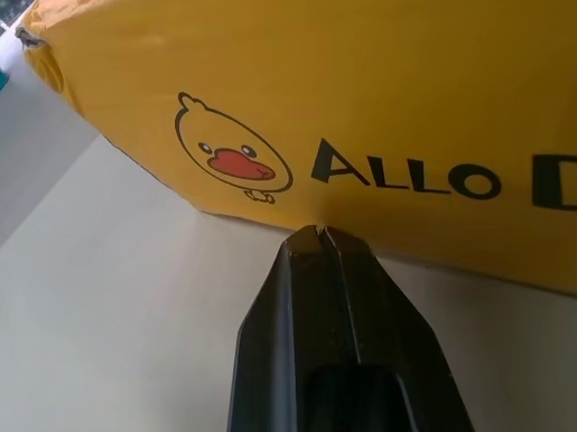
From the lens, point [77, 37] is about 0.080 m away.
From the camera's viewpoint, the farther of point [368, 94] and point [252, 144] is point [252, 144].
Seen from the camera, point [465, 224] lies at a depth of 0.079 m.
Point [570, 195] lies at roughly 0.063 m from the camera.
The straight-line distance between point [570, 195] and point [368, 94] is 0.032 m.
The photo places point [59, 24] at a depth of 0.080 m.
